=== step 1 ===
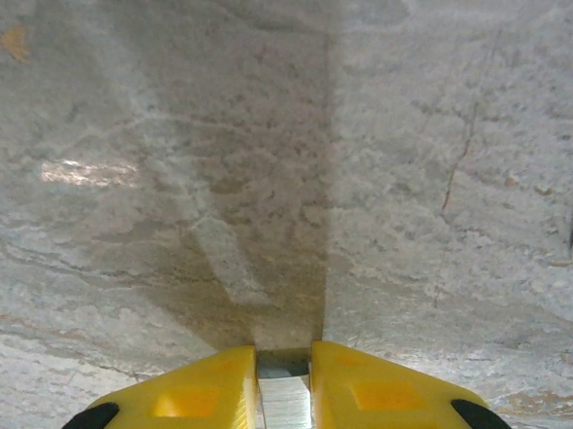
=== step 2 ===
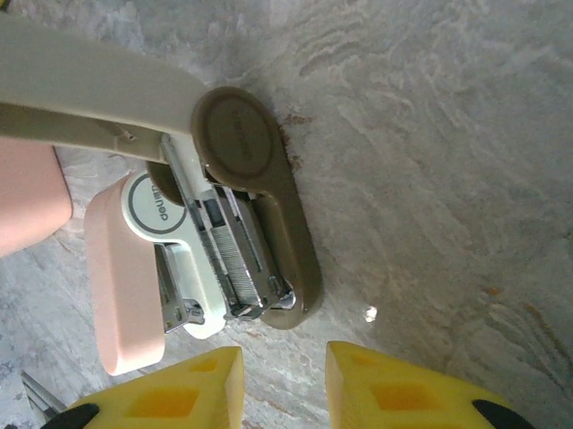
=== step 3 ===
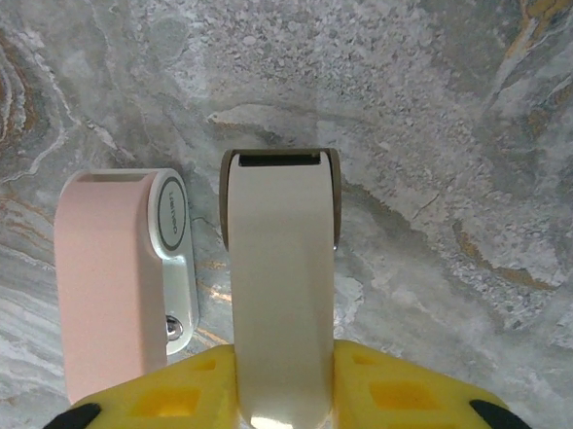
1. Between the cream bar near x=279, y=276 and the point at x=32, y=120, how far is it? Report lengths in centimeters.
9.7cm
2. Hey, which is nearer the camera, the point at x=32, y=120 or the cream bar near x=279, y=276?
the cream bar near x=279, y=276
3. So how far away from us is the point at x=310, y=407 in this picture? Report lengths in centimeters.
8.3cm
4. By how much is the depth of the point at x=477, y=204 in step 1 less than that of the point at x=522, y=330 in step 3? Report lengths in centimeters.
5.3cm
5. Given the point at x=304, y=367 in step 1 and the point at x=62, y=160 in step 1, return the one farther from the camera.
the point at x=304, y=367 in step 1
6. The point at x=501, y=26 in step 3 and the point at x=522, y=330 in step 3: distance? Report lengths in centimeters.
9.4cm
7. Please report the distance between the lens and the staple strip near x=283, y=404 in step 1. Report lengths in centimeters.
9.5cm
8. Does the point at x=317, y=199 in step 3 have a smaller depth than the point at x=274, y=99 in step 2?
yes
